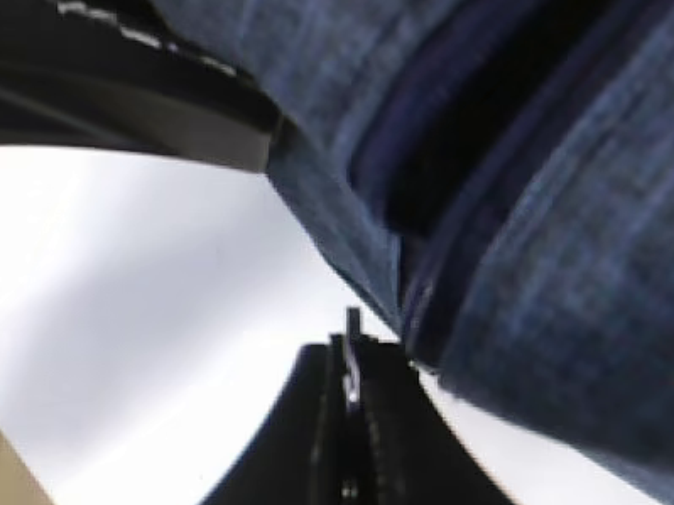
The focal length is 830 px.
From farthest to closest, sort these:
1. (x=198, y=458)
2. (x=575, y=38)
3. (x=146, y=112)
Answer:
1. (x=198, y=458)
2. (x=146, y=112)
3. (x=575, y=38)

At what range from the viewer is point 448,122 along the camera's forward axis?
8.5 cm

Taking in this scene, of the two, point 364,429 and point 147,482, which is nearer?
point 364,429

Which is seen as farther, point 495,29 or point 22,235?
point 22,235

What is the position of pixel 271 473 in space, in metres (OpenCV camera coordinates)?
(-0.006, 0.022, 0.083)

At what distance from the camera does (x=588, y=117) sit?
0.253 feet

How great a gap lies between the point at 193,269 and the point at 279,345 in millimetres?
48

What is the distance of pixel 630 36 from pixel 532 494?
19.5cm

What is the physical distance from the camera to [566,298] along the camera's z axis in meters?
0.08

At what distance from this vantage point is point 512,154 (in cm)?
8.2

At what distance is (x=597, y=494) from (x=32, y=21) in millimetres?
200

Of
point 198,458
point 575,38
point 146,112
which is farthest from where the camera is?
point 198,458

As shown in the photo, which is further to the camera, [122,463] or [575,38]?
[122,463]

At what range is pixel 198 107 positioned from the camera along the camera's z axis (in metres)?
0.11

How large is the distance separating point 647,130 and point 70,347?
0.28 meters

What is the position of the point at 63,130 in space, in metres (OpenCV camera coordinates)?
(-0.042, -0.019, 0.128)

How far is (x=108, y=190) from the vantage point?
13.44 inches

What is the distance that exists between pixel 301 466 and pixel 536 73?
4.6cm

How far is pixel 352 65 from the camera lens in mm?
87

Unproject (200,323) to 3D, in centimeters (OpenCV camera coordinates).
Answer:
(-4.9, 2.5, 29.8)

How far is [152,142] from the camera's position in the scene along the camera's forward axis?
0.13 m

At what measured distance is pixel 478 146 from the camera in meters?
0.09

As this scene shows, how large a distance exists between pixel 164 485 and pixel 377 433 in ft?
0.70
